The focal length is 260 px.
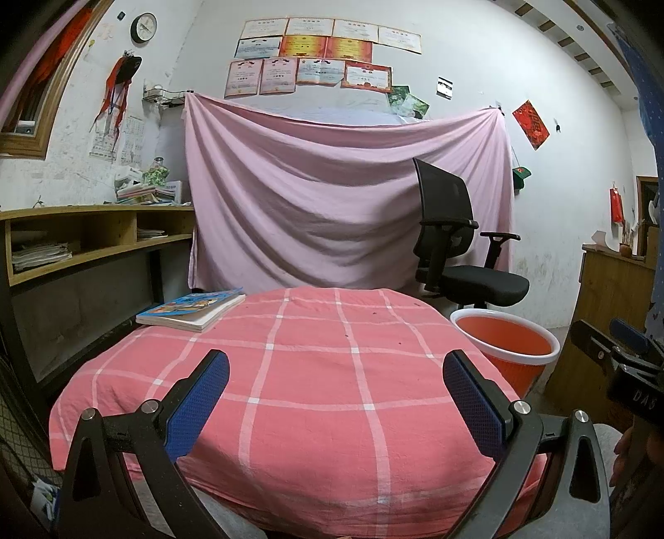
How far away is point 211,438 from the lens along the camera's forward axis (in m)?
0.16

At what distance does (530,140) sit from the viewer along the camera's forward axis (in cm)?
119.1

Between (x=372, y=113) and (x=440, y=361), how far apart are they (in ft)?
4.25

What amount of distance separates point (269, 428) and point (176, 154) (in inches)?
57.12

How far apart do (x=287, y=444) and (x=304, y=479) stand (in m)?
0.03

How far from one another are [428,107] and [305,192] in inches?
34.76

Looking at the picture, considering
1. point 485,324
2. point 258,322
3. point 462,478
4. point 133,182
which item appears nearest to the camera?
point 462,478

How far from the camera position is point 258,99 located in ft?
3.51

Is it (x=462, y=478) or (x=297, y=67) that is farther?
(x=297, y=67)

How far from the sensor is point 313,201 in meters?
1.16

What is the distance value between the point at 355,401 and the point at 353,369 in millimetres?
54

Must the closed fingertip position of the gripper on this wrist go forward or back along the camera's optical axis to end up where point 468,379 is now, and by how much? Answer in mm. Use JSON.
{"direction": "back", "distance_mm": 49}

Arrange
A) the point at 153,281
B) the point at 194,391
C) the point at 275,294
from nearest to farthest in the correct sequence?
the point at 194,391 < the point at 275,294 < the point at 153,281

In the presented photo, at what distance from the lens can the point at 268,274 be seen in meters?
1.20

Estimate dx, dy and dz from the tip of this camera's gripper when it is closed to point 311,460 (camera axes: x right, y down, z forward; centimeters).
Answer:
(-1.6, 10.1, 2.5)

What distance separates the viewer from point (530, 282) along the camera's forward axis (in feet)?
4.65

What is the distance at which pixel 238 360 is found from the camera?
0.882ft

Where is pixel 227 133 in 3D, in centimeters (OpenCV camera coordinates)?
(-52.4, -72.5, 103.2)

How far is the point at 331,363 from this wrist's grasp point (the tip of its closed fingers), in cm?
15.9

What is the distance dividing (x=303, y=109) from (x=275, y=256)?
2.595 feet

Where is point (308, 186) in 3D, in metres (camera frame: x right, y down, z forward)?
(-0.115, -0.446, 1.156)

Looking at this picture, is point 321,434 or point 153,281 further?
point 153,281

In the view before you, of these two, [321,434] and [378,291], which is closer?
[321,434]

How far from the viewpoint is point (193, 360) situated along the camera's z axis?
253 millimetres

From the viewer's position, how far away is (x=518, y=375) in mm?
344

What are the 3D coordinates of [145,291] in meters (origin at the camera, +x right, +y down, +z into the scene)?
(-1.047, 0.063, 1.139)

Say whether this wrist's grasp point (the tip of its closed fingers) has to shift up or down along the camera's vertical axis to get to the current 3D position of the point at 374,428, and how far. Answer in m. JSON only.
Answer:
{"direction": "down", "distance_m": 0.089}
